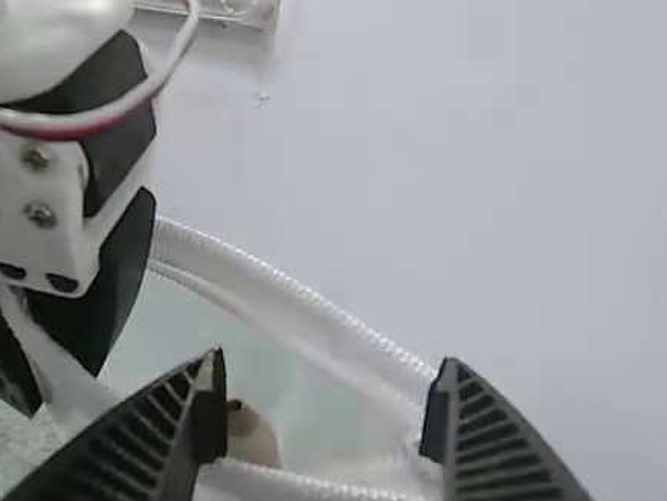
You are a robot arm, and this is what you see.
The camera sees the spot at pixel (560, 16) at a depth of 40.7 cm.
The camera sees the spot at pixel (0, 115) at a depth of 10.0 cm.
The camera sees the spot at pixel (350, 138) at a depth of 50.1 cm.
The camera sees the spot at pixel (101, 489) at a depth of 8.9 cm.
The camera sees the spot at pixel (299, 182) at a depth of 53.3 cm.
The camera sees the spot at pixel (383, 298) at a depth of 49.4 cm.
